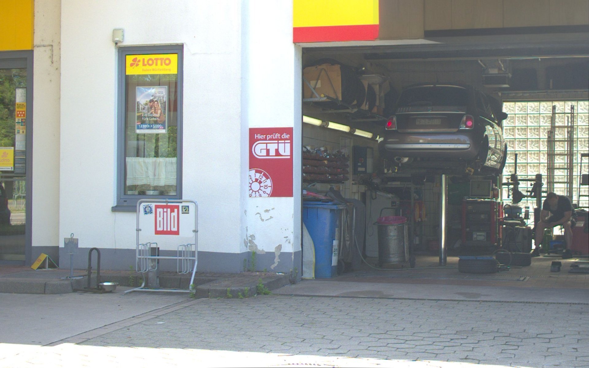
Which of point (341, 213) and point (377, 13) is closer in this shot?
point (377, 13)

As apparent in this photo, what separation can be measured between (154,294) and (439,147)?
5054 millimetres

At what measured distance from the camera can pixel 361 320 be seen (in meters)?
10.3

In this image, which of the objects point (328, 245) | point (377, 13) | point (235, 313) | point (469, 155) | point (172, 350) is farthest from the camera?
point (469, 155)

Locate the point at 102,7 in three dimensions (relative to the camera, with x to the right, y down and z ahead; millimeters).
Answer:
(-2547, -2301, 14102)

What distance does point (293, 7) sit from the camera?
1368cm

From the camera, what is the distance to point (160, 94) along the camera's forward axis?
1399 cm

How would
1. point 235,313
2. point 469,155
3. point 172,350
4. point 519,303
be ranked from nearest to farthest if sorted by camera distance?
point 172,350, point 235,313, point 519,303, point 469,155

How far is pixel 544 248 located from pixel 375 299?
796cm

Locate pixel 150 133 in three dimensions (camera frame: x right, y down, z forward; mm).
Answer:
(-1888, -612, 13988)

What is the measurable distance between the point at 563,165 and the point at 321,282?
8.96 metres

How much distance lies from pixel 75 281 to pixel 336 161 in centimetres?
494

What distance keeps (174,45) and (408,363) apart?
7043 millimetres

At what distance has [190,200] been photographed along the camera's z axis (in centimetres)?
1369

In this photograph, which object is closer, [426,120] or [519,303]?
[519,303]

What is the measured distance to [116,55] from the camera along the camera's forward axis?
14.1 m

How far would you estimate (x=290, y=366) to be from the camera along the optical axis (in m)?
8.02

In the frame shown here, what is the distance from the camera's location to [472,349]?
29.2 feet

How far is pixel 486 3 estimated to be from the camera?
12.9 metres

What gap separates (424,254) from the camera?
19862 millimetres

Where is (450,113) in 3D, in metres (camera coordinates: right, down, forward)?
(2.35, -0.99, 15.65)

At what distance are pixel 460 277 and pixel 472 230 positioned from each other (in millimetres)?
5665
